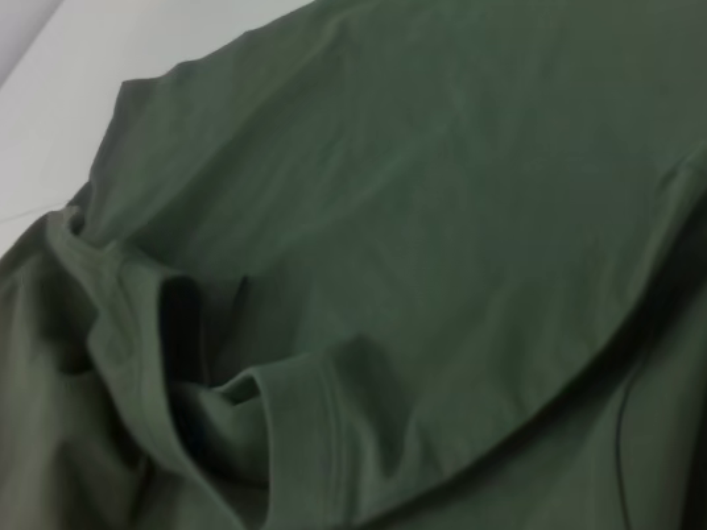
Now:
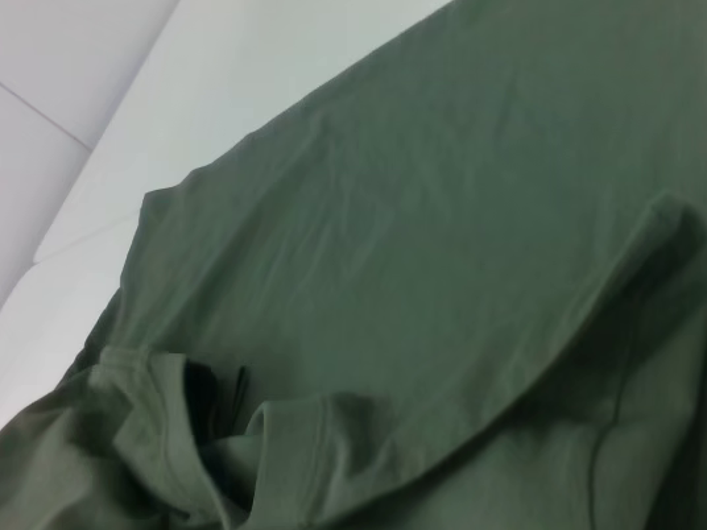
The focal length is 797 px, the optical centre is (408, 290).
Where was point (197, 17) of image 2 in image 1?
out of view
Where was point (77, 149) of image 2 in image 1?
out of view
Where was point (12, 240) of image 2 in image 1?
out of view
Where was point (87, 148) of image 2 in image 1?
out of view
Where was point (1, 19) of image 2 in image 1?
out of view
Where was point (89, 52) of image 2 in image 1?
out of view
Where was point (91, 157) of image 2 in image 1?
out of view
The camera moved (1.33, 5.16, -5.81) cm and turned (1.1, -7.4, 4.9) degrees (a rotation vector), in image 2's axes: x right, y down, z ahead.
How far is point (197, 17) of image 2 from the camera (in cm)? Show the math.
Same point in image 1: out of view, so can't triangulate
Depth ~ 103.6 cm
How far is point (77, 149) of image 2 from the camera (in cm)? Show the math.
Same point in image 1: out of view, so can't triangulate
Depth ~ 102.2 cm
